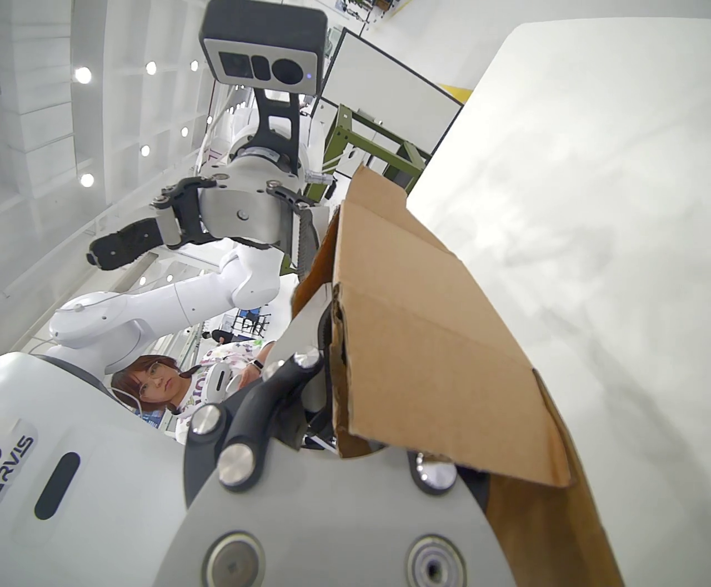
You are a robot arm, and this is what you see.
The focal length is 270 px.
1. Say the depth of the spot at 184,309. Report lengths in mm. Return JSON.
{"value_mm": 474}
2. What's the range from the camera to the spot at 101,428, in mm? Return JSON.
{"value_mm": 309}
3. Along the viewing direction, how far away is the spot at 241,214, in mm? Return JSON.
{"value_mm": 188}
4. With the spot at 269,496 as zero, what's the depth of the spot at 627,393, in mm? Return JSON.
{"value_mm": 112}
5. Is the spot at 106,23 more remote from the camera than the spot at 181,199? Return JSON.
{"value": true}
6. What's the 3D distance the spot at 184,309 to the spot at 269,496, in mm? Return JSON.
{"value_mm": 511}
